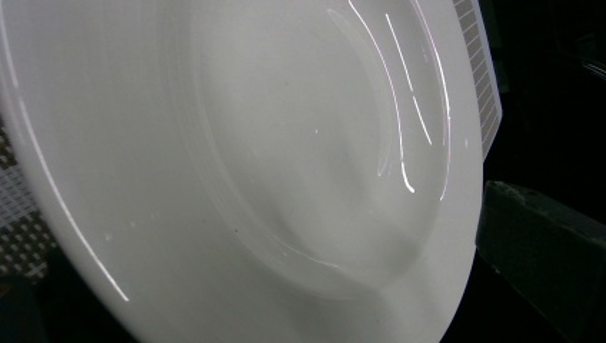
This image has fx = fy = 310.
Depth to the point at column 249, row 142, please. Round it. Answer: About 0.11 metres.
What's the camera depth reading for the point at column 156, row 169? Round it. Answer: Depth: 0.07 metres.
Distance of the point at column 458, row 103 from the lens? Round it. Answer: Close to 0.18 metres.
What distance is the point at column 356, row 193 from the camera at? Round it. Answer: Looks like 0.14 metres.
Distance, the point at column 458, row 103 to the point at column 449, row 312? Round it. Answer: 0.11 metres or so.
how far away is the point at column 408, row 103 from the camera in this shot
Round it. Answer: The camera is 0.17 metres from the point at column 408, row 103.
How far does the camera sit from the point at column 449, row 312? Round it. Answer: The point at column 449, row 312 sits about 0.13 metres away.
